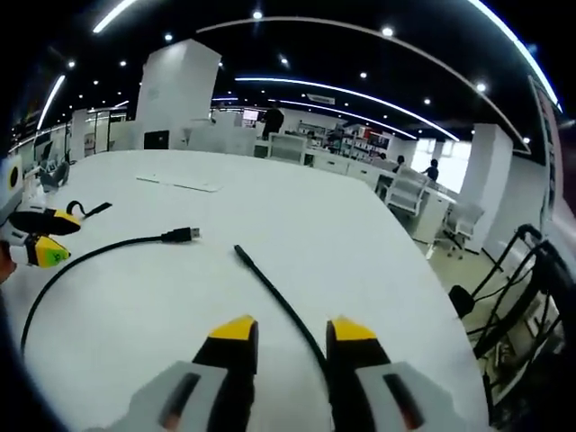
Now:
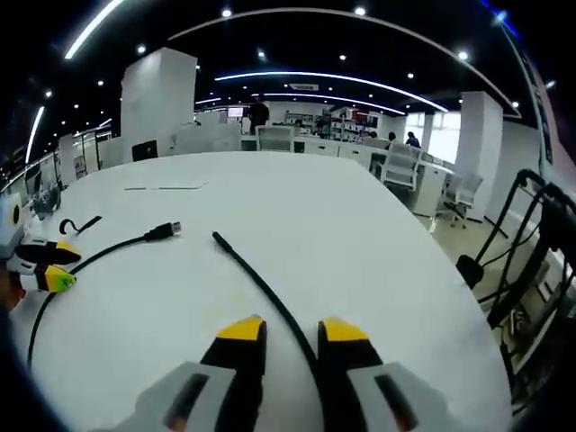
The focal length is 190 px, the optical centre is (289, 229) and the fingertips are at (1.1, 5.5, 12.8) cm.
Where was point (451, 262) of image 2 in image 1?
[444, 291]
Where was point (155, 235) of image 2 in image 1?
[172, 237]
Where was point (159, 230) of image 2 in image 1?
[177, 233]
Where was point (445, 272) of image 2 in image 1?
[438, 300]
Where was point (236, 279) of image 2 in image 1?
[252, 292]
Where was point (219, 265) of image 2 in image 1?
[235, 276]
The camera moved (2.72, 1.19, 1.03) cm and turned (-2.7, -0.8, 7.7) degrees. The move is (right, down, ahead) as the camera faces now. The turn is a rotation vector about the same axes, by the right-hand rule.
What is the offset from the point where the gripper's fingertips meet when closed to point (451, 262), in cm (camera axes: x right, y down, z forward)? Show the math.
In image 1: (444, 291)
Lens distortion: too large to triangulate
Estimated depth ≈ 18.3 cm
Right of the camera ≈ 21.6 cm
Down from the camera ≈ 4.4 cm
From the fingertips = (right, down, depth) − fingertips = (21.6, 4.4, 18.3) − (1.1, 5.5, 12.8) = (20.5, -1.1, 5.5) cm
Between the fingers? no
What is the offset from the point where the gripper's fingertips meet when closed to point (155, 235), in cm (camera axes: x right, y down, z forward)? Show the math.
In image 1: (172, 237)
Lens distortion: too large to triangulate
Estimated depth ≈ 19.3 cm
Right of the camera ≈ -16.7 cm
Down from the camera ≈ 0.7 cm
From the fingertips = (right, down, depth) − fingertips = (-16.7, 0.7, 19.3) − (1.1, 5.5, 12.8) = (-17.8, -4.8, 6.5) cm
Between the fingers? no
